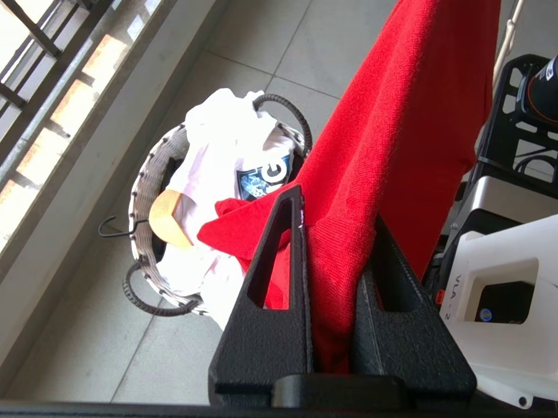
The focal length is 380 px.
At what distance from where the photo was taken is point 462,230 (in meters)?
0.535

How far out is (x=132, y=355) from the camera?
0.958 metres

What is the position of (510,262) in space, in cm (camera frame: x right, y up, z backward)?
(23.5, -5.4, -37.4)

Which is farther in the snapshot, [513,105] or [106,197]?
[106,197]

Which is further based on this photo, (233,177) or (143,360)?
(143,360)

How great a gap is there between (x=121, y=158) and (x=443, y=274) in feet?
2.766

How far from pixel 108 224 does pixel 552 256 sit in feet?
3.400

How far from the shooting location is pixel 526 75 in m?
0.568

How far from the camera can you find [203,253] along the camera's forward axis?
26.74 inches

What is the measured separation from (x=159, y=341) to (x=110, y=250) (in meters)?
0.282

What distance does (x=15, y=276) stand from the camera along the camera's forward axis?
81.6 cm

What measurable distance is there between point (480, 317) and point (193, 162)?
20.84 inches

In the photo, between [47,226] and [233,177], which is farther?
[47,226]

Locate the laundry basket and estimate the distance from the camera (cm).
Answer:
[139,191], 72.1 cm

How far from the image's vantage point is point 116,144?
967 mm

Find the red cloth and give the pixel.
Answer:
[399, 116]

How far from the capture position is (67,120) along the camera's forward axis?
0.834 m

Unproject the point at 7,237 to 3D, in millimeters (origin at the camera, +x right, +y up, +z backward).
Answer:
(-545, -58, -767)

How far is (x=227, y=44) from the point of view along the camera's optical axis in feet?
3.939
